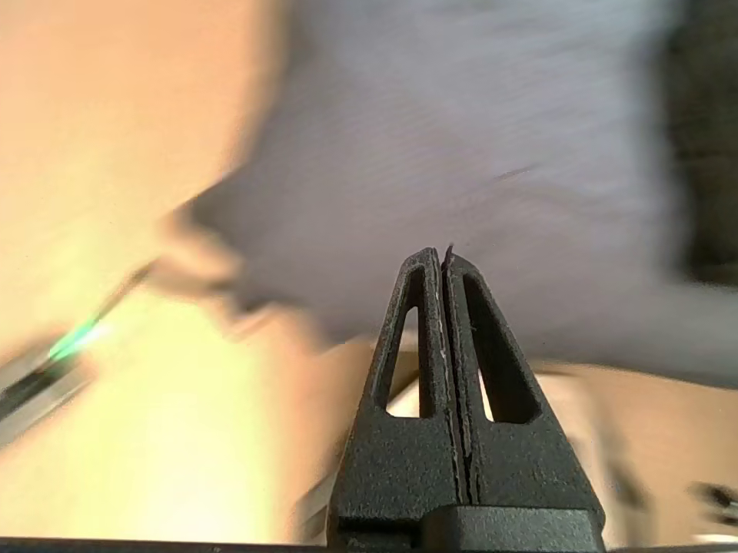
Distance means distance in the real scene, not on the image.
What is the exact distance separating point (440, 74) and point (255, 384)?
69.7 centimetres

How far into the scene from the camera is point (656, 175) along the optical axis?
45.6 centimetres

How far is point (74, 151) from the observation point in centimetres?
93.7

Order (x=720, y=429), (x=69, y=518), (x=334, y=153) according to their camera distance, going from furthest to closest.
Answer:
(x=720, y=429) > (x=69, y=518) > (x=334, y=153)

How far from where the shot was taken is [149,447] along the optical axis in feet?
2.975

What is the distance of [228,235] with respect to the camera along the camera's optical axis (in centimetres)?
48.7

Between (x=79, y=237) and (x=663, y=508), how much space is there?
1.299m

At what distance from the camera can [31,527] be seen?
877 millimetres

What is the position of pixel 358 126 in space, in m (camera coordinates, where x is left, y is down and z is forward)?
(0.009, -0.129, 0.431)

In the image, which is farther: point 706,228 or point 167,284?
point 167,284

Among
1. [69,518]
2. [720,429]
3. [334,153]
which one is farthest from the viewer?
[720,429]

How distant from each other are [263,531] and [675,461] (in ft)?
2.891

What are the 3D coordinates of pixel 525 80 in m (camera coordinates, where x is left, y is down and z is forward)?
(-0.145, -0.183, 0.457)

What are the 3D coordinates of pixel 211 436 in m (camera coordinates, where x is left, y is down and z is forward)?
(0.288, 0.294, 0.924)

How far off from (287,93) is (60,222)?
2.209ft

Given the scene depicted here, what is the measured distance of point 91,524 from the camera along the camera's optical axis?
884mm

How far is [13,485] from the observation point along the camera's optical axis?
0.876 m

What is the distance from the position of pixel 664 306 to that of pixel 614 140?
16.9 centimetres

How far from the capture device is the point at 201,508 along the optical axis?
0.905m

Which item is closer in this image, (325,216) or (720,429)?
(325,216)

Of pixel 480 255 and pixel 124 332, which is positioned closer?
pixel 480 255

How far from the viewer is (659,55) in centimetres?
48.4

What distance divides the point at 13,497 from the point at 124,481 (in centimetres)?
17.7
